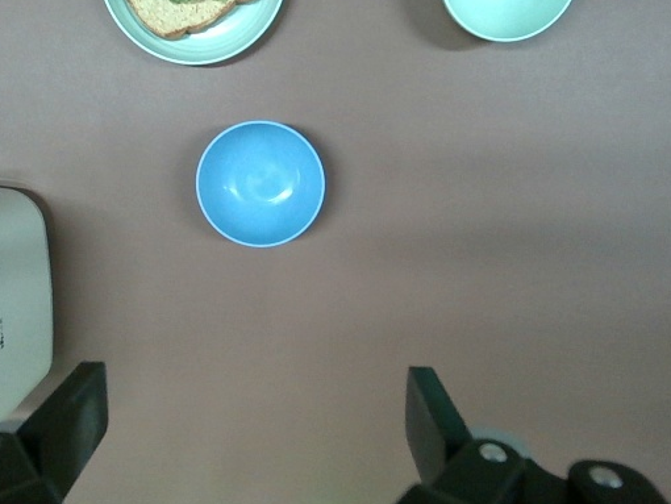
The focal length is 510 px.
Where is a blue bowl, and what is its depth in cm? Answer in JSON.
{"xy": [261, 186], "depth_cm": 58.0}
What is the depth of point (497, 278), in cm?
59.8
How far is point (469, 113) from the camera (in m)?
0.565
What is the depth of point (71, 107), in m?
0.580
